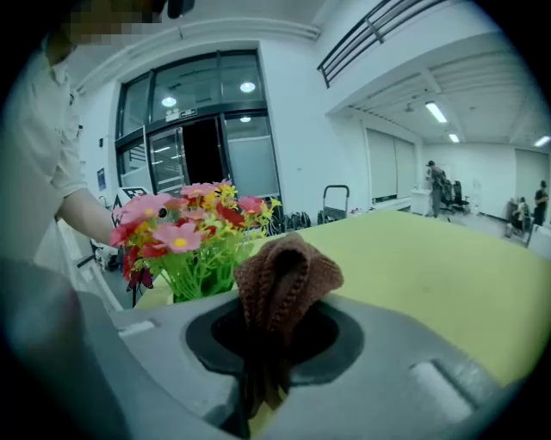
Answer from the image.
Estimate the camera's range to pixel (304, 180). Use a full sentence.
Pixel (304, 180) appears at a camera distance of 2.48 m.
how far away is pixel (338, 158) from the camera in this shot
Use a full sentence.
Relative to the camera, pixel (338, 158) sits at a depth of 2.53 m.
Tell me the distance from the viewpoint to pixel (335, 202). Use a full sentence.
In this image, the depth of pixel (335, 202) is roughly 2.76 m.
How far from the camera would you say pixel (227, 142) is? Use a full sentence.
Pixel (227, 142) lies at roughly 2.17 m from the camera.
